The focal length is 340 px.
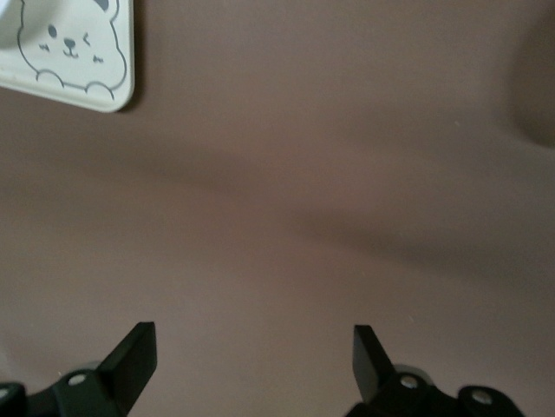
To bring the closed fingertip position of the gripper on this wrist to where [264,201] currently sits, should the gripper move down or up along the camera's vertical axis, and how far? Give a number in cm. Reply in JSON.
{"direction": "up", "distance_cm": 6.8}

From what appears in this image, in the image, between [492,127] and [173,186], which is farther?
[173,186]

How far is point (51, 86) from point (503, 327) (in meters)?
0.525

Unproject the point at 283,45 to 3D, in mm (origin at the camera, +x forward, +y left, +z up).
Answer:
(278, -3, 137)

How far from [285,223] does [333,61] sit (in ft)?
0.524

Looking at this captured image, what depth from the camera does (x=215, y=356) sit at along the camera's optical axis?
18.19 inches

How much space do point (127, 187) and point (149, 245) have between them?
75 mm

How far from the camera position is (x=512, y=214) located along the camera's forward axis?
296mm

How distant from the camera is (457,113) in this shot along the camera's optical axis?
27.2cm

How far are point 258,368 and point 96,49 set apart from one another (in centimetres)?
41.7

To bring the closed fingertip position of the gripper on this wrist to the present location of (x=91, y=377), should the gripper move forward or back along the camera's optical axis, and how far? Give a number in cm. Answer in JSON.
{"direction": "back", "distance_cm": 5.6}

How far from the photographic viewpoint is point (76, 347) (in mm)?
523

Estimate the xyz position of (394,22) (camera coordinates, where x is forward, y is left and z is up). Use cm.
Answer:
(25.5, -8.8, 14.4)

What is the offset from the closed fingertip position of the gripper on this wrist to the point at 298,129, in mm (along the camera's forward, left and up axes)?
(141, -28, 133)

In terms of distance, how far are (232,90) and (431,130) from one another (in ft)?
0.579

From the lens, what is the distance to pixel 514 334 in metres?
0.346

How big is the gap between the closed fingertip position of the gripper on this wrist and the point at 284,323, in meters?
0.257

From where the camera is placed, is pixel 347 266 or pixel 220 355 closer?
pixel 347 266

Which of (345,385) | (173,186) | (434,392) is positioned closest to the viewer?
(434,392)

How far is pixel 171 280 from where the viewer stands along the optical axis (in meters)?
0.417

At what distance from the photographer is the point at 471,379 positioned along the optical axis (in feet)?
1.258

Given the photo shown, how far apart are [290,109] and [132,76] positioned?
15.2cm

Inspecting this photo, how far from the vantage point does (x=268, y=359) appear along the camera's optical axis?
0.441 m

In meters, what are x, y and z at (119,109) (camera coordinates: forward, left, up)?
(0.335, 0.161, 0.100)

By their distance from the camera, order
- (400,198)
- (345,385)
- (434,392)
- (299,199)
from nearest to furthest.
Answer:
1. (434,392)
2. (400,198)
3. (299,199)
4. (345,385)

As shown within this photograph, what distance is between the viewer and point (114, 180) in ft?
1.221
